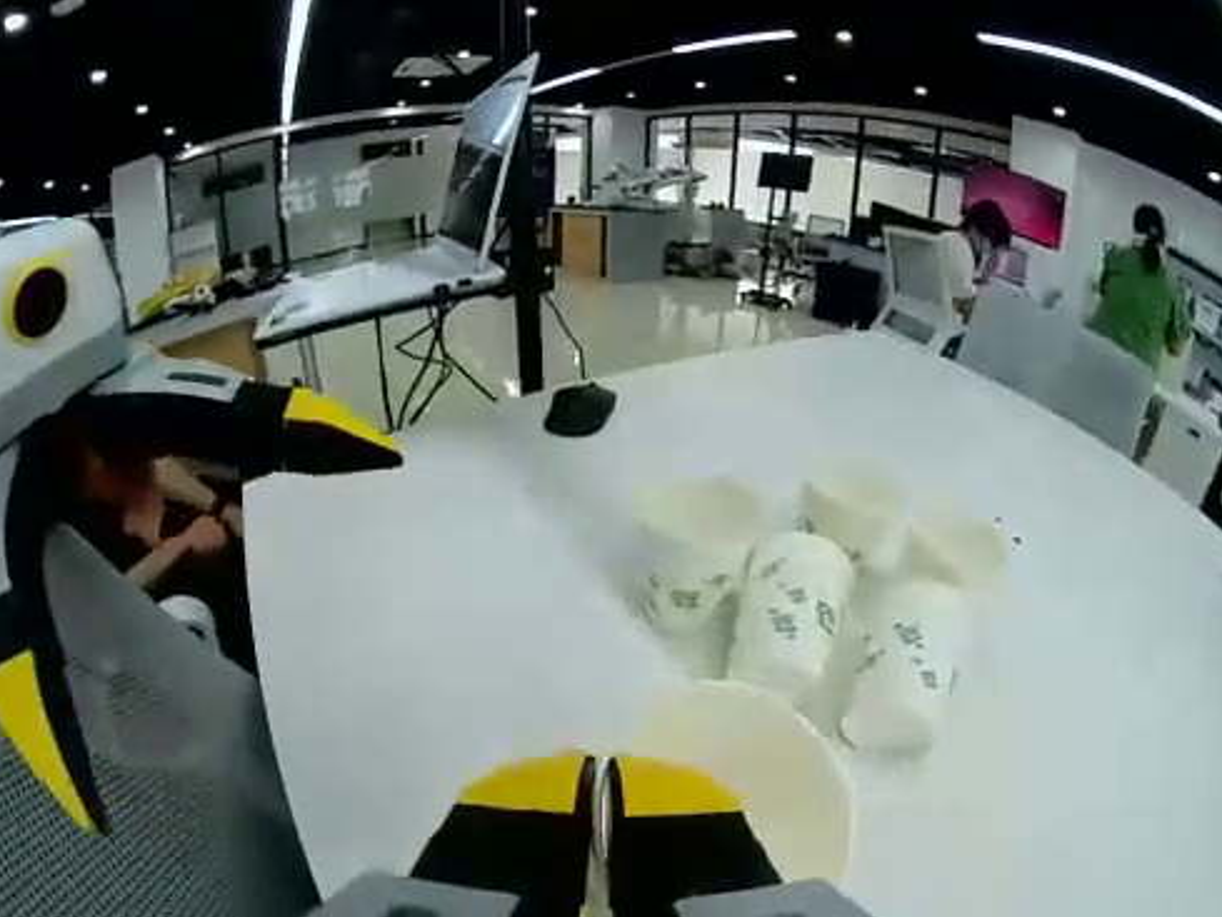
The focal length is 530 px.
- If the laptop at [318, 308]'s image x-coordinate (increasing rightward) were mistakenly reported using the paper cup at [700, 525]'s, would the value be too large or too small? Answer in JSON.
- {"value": "too large"}
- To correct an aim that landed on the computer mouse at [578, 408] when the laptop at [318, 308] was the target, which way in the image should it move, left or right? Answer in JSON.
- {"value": "left"}
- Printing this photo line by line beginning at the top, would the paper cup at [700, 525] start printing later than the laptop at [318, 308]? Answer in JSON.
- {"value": "yes"}
